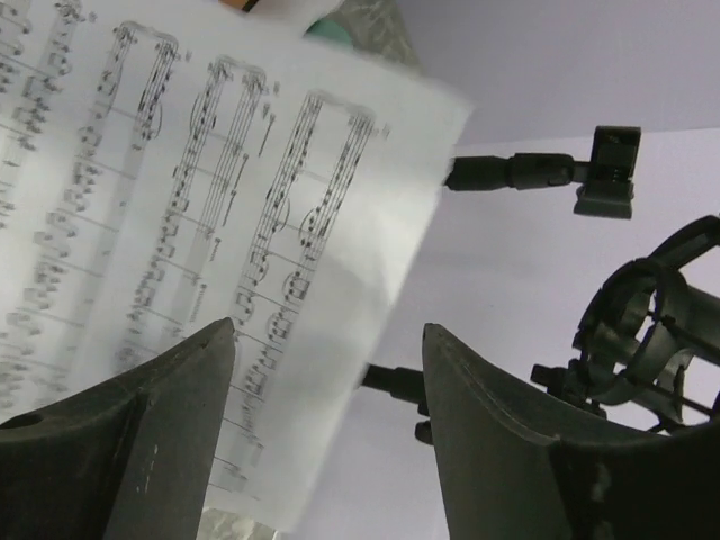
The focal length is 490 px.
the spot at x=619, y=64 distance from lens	459 mm
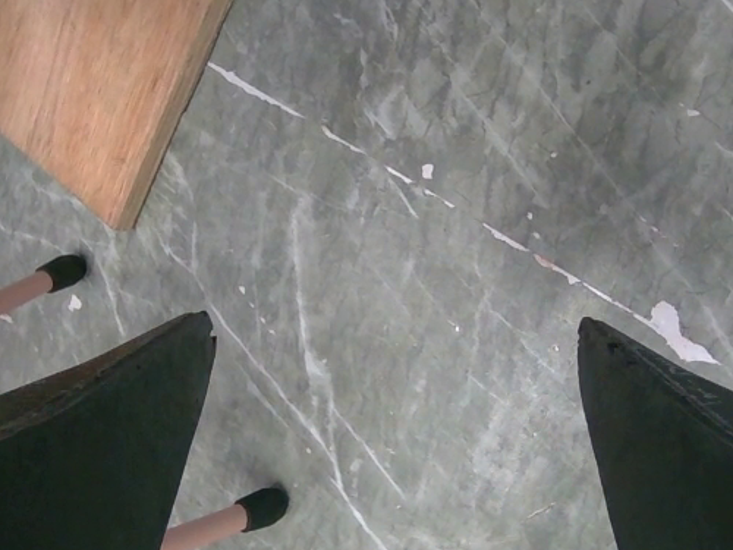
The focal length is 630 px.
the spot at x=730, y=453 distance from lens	74 mm
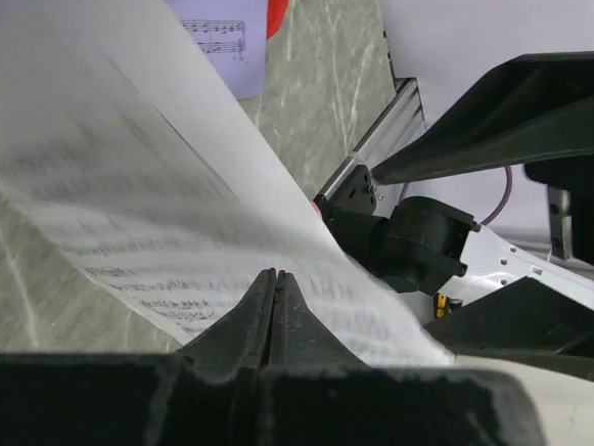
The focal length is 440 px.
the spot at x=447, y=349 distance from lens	209 mm
